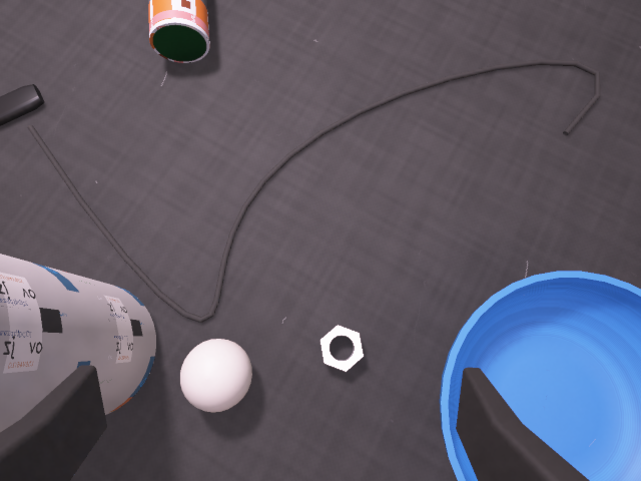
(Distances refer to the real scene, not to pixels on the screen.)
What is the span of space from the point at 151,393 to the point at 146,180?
0.378ft

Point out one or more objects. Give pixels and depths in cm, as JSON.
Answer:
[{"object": "can", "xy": [68, 337], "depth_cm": 13.9}, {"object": "battery", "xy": [179, 29], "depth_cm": 22.8}, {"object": "ball", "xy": [215, 375], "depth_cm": 18.0}, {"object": "bowl", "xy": [558, 369], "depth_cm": 20.6}, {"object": "plug", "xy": [19, 103], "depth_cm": 24.2}, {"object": "nut", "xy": [356, 351], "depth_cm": 20.3}]

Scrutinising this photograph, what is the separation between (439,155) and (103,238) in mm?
194

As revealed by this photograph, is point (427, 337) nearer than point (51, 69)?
Yes

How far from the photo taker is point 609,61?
252 millimetres

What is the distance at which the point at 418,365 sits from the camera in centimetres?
21.1

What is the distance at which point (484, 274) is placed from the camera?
0.222m

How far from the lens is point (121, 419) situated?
206 mm

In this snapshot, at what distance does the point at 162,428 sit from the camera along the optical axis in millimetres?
205

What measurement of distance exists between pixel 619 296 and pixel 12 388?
23.5cm

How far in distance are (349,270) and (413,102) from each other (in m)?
0.108

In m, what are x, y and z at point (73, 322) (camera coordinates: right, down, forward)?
(-0.085, 0.028, 0.143)

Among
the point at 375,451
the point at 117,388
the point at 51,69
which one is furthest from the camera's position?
the point at 51,69

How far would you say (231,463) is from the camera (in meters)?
0.201

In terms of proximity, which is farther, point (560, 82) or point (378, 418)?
point (560, 82)

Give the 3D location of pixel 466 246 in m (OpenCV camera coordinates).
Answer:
(0.079, 0.003, 0.225)

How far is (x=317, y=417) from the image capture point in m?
0.205

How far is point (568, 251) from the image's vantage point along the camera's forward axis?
224 mm
